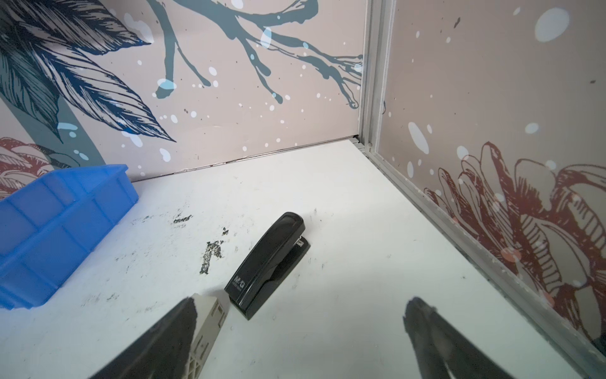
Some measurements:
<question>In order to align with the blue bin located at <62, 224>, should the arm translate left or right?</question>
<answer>Left.</answer>
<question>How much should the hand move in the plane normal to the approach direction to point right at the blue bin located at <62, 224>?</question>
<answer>11.2 in left, 2.4 in down.</answer>
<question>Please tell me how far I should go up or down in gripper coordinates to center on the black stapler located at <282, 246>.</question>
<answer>2.3 in down.</answer>
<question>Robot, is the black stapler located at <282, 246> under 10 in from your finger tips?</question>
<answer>Yes.</answer>
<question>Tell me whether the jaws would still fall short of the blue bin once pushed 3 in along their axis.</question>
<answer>Yes.</answer>
